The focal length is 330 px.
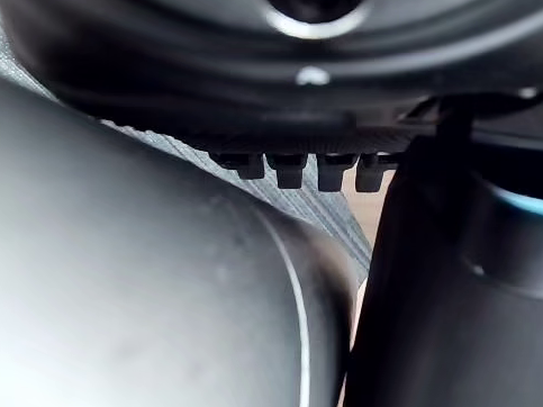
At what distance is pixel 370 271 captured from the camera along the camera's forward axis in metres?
0.07

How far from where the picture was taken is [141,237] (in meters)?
0.05

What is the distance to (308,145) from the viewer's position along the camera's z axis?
78mm

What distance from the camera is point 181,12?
0.159ft

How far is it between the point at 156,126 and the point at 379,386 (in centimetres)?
6.4

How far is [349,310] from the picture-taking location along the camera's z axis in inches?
3.17

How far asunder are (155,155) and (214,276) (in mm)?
25

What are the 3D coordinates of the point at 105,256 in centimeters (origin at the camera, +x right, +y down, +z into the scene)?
(-2.2, 0.7, 4.9)

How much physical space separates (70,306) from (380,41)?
0.170 ft

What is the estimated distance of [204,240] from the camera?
5.9 cm

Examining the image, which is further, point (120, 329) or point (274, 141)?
point (274, 141)

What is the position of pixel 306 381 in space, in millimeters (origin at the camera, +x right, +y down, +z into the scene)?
(6, 32, 60)

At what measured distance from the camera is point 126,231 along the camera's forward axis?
5.2 cm

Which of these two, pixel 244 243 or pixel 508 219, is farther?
pixel 244 243

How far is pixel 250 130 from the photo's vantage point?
0.222ft

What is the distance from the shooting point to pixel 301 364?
6.0 cm

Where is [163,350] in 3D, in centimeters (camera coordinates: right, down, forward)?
(-1.4, 2.0, 4.8)

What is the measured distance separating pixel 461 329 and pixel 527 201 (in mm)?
21

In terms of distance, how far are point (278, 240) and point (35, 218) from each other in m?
0.04
